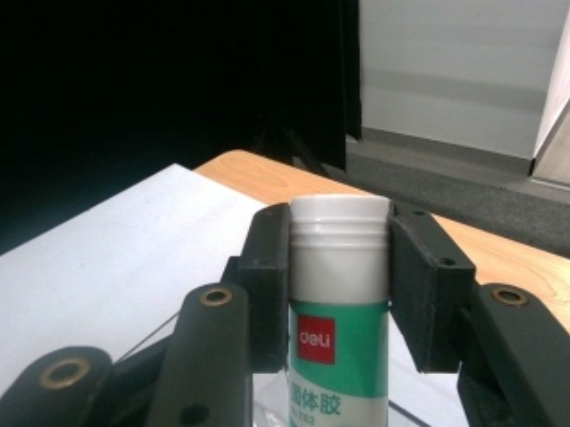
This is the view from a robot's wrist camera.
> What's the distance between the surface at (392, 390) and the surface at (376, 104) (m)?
1.655 meters.
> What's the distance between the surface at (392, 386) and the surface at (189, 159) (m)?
1.016 meters.
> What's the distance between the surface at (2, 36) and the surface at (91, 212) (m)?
0.498 meters.
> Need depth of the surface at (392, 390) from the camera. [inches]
9.2 inches.
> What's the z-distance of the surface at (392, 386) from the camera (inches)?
9.2 inches.
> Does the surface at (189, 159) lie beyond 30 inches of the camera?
Yes.
